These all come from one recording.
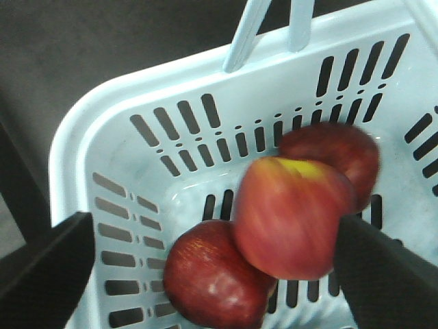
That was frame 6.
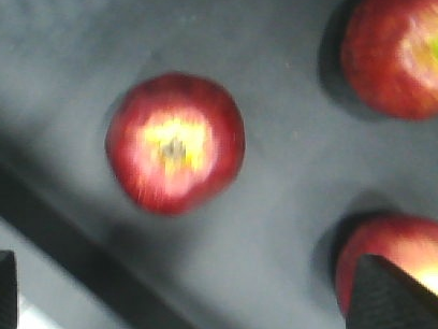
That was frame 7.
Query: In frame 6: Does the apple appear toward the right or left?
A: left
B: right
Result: B
